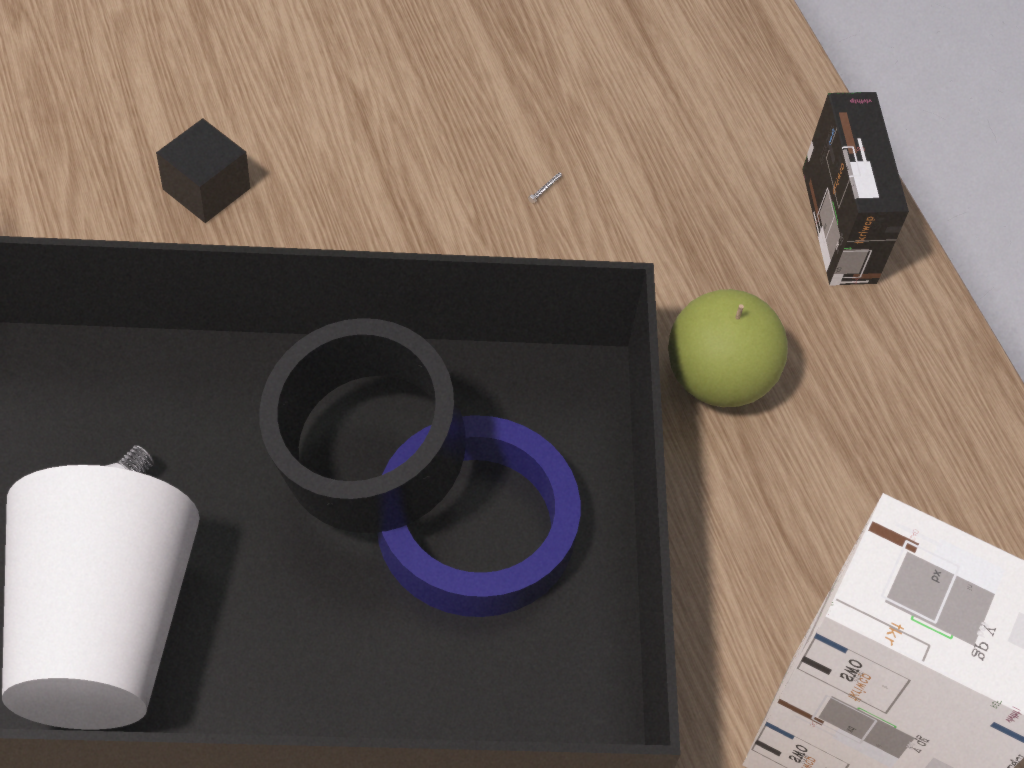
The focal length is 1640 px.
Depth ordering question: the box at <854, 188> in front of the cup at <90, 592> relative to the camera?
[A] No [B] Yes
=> A
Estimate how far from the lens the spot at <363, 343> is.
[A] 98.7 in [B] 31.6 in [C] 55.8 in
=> B
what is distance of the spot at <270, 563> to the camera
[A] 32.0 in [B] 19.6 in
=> A
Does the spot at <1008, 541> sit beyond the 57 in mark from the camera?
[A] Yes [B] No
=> B
